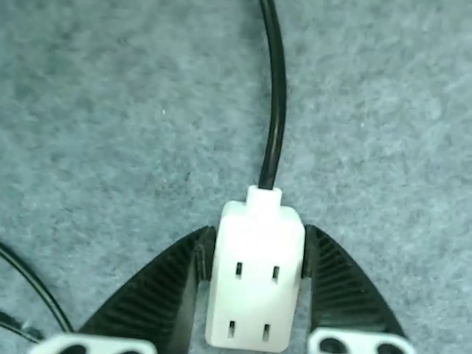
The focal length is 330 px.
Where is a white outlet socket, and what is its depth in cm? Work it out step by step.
Pixel: (254, 294)
Opposite edges: (213, 263), (301, 274)
Apparent span = √((301 - 213)² + (274 - 263)²) = 89 px
Real span ≈ 2.9 cm
Depth = focal length · real span / apparent span = 330 · 2.9 / 89 = 10.8 cm
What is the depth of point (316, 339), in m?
0.073
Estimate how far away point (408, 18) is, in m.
0.097
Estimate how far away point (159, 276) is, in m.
0.096
